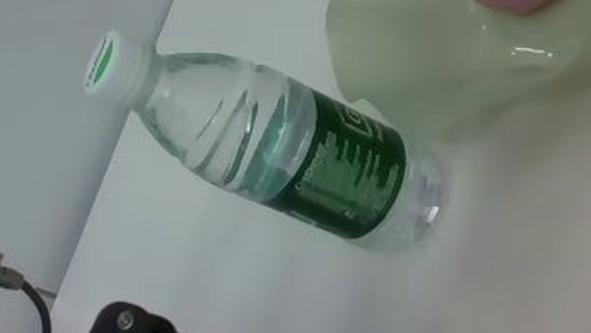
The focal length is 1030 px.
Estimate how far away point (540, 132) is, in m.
0.452
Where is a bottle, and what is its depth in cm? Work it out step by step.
Location: (277, 144)
Opposite edges: (92, 54), (434, 218)
Apparent span = sqrt((434 - 92)^2 + (218 - 54)^2) = 379 px
Actual span ≈ 17.8 cm
Depth = focal length * actual span / apparent span = 1030 * 17.8 / 379 = 48.4 cm
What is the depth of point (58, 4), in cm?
86.7
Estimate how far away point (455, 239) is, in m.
0.472
